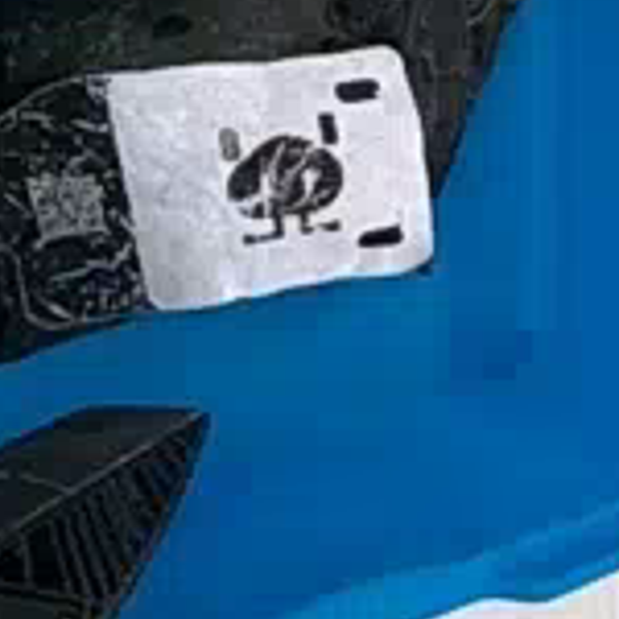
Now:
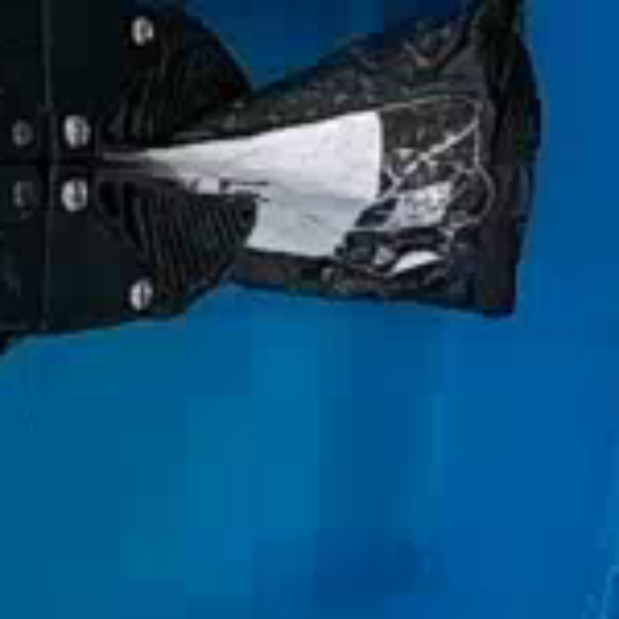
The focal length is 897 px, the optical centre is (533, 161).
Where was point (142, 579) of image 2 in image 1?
[303, 346]
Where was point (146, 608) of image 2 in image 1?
[309, 375]
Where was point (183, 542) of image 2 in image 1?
[334, 314]
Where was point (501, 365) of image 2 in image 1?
[593, 134]
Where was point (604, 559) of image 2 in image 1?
out of view
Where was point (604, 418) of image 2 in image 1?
out of view
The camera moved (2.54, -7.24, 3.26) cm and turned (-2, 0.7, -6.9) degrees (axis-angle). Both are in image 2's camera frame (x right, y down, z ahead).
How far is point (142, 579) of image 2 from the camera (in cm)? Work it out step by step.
Same point in image 1: (303, 346)
Lens distortion: small
Without the rotation = (303, 346) rotated by (2, -0.7, 6.9) degrees = (274, 285)
Shift in y = 285 - 579 = -294 px
Pixels from centre = 285 - 161 = 124 px
Depth = (focal length * move down - pixels from centre * move ahead) / shift = (897 * (-7.24) - 124 * 3.26) / (-294) = (-6494.28 - 404.24) / (-294) = -6898.52 / (-294) = 23.5 cm
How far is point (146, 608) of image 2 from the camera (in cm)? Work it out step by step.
Same point in image 1: (309, 375)
Lens distortion: too large to triangulate
Depth ~ 23.3 cm
